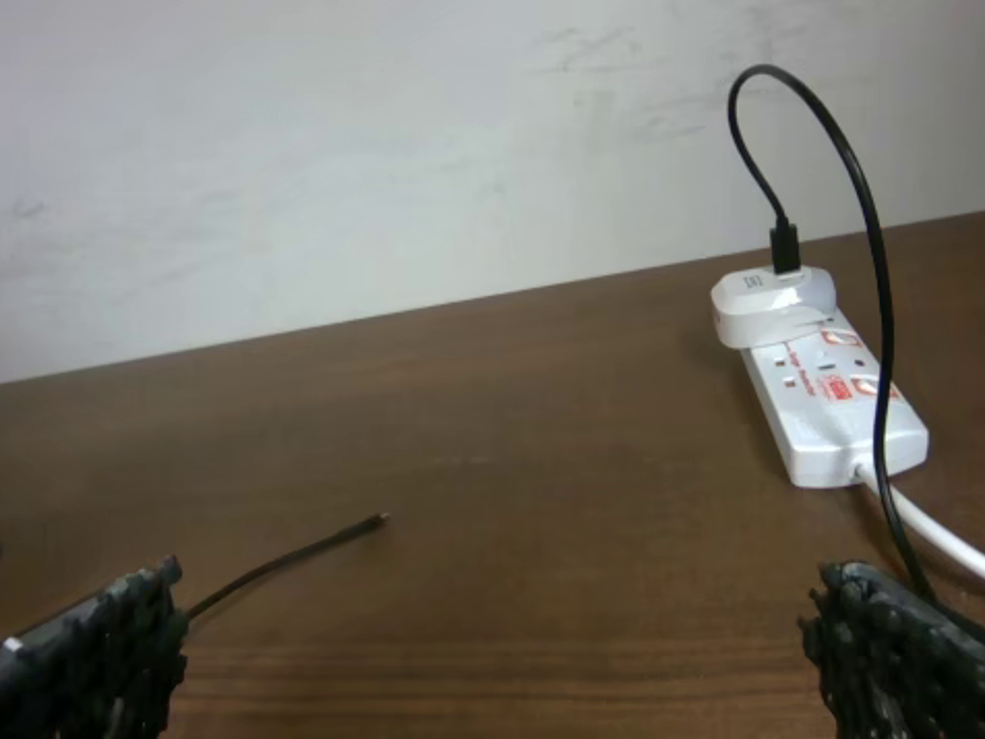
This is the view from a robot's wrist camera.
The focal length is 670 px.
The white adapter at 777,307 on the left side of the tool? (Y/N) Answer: N
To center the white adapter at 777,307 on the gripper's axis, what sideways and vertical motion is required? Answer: 6.3 inches right and 2.4 inches down
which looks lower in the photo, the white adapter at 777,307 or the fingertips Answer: The fingertips
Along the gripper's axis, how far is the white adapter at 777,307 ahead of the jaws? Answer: About 11.9 inches
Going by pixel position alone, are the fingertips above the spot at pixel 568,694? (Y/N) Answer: Y
